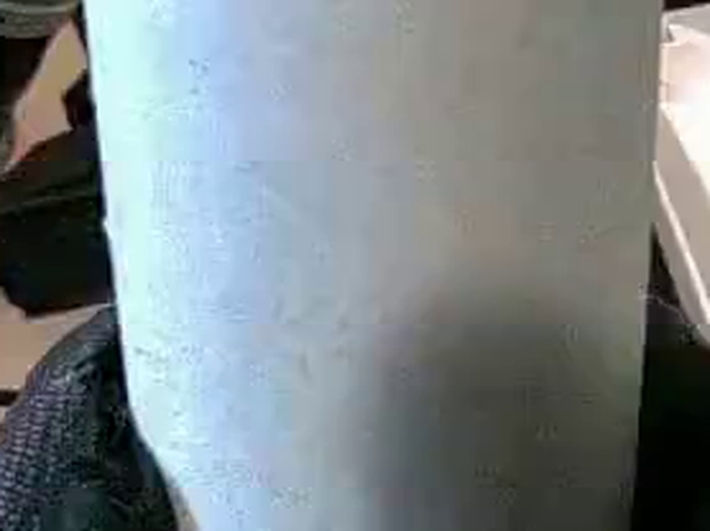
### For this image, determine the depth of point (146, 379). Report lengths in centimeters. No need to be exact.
Roughly 7 cm.

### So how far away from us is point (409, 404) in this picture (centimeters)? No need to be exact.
Roughly 7 cm.

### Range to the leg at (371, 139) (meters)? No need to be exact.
Roughly 0.06 m.

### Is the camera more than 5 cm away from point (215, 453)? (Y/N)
Y.

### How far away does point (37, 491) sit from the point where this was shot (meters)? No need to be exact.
Roughly 0.07 m.

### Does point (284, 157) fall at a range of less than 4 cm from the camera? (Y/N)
N.

